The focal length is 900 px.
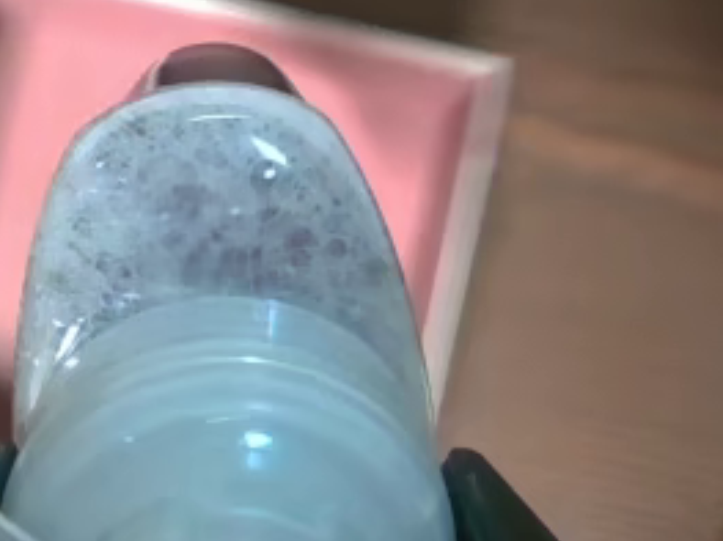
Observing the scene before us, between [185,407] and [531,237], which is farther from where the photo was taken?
[531,237]

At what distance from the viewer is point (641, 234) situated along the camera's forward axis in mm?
370

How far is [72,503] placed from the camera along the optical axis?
75mm

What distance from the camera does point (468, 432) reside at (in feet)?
1.196

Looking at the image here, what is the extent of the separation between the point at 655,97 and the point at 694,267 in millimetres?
68

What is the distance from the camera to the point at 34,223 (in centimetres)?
34.9

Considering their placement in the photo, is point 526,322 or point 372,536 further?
point 526,322

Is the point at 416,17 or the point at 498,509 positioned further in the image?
the point at 416,17

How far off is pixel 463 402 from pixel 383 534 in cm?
29.0

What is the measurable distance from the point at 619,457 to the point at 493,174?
0.119 m

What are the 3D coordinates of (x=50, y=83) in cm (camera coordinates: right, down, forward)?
(-12.8, -7.7, 34.9)

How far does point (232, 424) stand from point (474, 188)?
20.5cm

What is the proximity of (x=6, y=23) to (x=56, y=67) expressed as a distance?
0.028 metres

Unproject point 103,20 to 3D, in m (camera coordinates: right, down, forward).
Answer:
(-0.093, -0.090, 0.307)

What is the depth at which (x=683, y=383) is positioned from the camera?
1.219 ft

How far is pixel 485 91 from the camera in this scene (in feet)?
0.895

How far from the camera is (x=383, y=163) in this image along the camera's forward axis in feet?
1.145

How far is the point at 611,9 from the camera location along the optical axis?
1.207 feet

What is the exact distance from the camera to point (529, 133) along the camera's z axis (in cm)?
36.6

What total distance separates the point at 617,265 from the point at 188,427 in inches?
12.33

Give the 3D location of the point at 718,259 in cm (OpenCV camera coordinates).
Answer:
(13.6, -0.5, 37.2)
